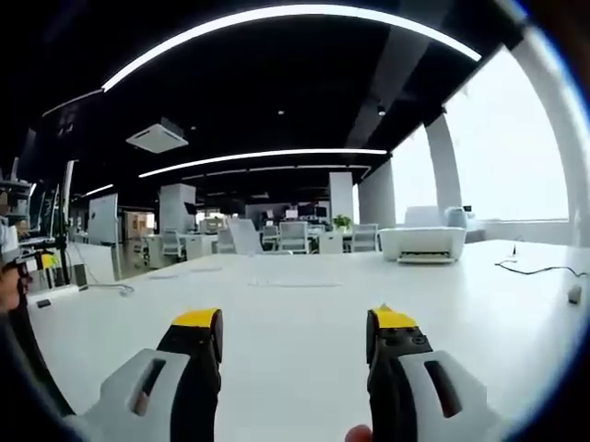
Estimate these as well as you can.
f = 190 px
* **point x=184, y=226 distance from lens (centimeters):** 525
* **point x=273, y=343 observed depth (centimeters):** 25
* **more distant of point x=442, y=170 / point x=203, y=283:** point x=442, y=170
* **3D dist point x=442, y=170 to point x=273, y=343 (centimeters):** 321
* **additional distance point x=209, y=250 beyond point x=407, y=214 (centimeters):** 263
